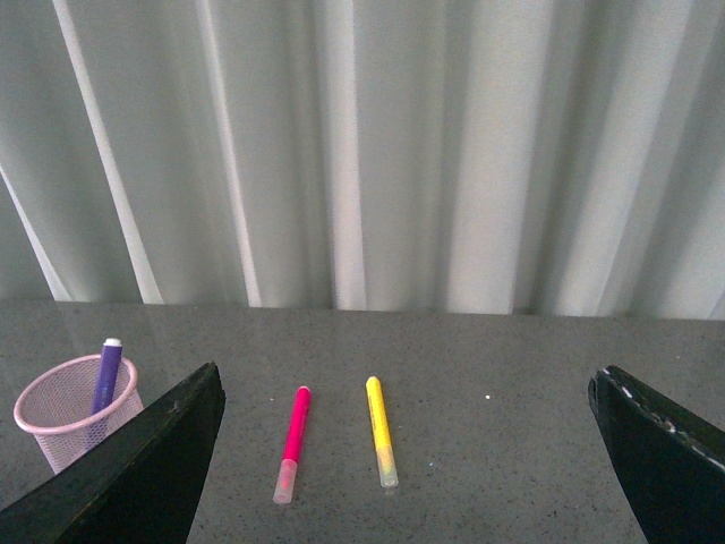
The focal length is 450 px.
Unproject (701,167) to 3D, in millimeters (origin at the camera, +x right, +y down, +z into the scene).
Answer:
(411, -134, 542)

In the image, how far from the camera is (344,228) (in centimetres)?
59.0

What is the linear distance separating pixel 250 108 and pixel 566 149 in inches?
15.36

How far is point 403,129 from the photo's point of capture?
54.2 centimetres

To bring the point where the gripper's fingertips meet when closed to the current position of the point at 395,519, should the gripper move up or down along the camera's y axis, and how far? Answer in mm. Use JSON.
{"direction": "down", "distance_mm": 178}

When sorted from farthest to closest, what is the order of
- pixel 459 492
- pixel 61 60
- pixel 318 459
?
1. pixel 61 60
2. pixel 318 459
3. pixel 459 492

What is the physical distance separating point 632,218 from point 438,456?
1.249 ft

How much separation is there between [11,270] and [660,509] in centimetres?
86.0

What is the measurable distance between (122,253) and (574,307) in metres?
0.672

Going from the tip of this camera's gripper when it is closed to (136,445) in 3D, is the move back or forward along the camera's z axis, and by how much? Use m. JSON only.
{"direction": "back", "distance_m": 0.028}

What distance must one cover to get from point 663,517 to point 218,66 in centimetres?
53.9

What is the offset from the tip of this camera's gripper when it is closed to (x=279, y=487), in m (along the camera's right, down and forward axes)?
(-0.081, 0.161, 0.291)

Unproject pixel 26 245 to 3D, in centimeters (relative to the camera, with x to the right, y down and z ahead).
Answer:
(-51.0, -4.9, 67.7)

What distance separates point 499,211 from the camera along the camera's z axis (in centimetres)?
56.8

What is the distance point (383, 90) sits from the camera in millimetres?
507

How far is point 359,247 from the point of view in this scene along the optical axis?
599 millimetres

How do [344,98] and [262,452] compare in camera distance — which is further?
[344,98]

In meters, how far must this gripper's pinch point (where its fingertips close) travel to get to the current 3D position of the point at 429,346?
0.484

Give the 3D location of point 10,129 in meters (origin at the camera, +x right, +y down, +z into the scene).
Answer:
(-0.426, -0.179, 0.541)

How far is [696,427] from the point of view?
0.245 feet

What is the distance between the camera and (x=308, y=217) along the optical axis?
25.08 inches

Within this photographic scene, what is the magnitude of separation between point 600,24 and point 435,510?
1.701 ft

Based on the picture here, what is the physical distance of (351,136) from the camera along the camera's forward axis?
0.524 metres

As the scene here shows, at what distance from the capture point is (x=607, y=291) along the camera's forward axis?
611 mm

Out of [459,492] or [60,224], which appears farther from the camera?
[60,224]

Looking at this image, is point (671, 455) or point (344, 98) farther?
point (344, 98)

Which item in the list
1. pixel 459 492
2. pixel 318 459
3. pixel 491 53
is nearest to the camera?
pixel 459 492
